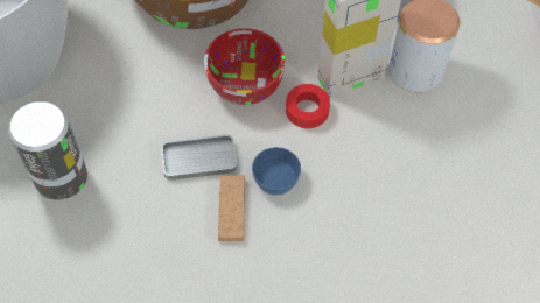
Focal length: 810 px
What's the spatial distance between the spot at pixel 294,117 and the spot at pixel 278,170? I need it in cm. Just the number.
8

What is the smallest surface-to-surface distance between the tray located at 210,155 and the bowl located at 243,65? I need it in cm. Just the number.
4

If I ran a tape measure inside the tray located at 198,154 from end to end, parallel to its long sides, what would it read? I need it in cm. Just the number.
9

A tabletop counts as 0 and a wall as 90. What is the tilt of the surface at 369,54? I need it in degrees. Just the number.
90

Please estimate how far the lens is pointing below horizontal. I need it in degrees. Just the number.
58

